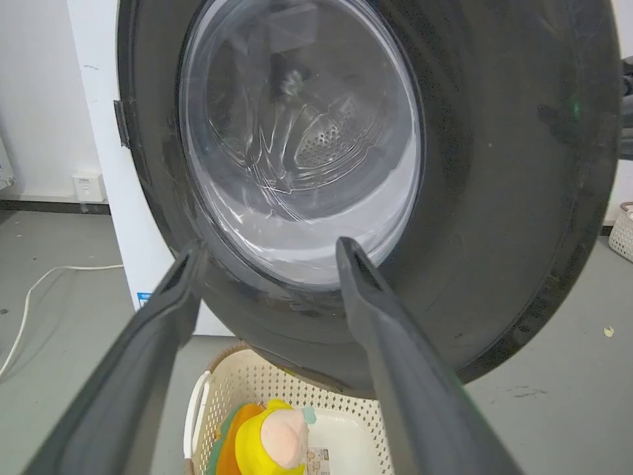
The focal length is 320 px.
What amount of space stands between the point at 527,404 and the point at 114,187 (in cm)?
84.6

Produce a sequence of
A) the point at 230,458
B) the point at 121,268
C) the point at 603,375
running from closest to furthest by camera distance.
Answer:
1. the point at 230,458
2. the point at 603,375
3. the point at 121,268

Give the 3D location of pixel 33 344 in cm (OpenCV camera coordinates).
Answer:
(-60.9, 23.4, 61.3)

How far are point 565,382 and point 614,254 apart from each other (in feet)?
2.335

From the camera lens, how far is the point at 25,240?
0.908 m

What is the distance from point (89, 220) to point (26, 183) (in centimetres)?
25.6

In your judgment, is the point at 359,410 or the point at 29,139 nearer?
the point at 359,410

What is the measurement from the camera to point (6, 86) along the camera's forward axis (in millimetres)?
822

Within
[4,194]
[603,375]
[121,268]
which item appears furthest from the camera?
[4,194]

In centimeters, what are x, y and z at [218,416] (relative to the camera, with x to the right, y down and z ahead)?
(-14.9, 27.1, 47.1)

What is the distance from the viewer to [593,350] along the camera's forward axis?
78.7cm

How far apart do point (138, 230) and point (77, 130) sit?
0.696 metres

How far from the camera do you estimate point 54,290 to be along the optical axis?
0.749m

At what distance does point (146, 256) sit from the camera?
0.538 metres

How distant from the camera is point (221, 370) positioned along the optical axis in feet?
1.571

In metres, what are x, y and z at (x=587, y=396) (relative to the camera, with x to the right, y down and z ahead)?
(0.541, 0.318, 0.683)

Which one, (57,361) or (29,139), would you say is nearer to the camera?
(57,361)

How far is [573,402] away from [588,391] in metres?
0.054

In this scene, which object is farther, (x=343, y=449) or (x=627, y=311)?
(x=627, y=311)

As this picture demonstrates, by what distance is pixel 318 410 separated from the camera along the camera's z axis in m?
0.568

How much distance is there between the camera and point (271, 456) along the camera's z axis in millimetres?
394

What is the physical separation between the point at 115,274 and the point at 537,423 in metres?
1.008

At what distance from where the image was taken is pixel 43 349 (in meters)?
0.608
